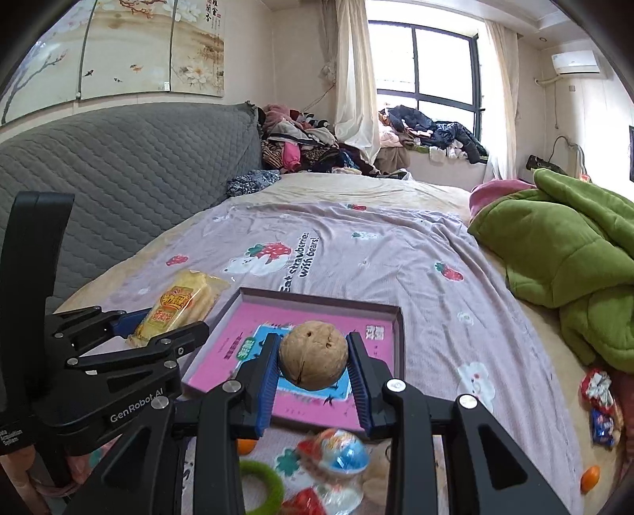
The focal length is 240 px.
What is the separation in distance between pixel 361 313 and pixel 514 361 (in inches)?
11.52

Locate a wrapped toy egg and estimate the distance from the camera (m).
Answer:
(337, 450), 0.190 m

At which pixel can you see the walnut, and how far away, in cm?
(312,354), 10.1 cm

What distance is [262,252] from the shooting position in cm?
61.2

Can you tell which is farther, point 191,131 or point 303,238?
point 191,131

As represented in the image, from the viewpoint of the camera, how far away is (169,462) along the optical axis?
4.3cm

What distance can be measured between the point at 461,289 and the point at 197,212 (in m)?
1.10

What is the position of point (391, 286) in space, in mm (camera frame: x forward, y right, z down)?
(485, 158, 18)

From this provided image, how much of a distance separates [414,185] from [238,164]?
3.515 ft

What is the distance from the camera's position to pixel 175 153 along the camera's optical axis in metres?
0.85

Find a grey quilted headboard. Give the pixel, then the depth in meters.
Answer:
(131,166), 0.641 meters

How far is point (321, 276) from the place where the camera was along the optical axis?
522 millimetres

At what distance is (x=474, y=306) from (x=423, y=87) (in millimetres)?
3329

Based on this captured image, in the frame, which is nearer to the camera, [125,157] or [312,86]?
[125,157]

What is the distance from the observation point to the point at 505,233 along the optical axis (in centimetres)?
51.5

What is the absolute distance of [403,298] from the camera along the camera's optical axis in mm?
452

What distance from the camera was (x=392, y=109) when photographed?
90.28 inches

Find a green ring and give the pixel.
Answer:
(263, 489)

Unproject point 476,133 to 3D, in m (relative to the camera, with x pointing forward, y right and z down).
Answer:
(2.309, 2.191, -1.946)

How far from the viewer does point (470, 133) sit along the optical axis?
207.7 centimetres
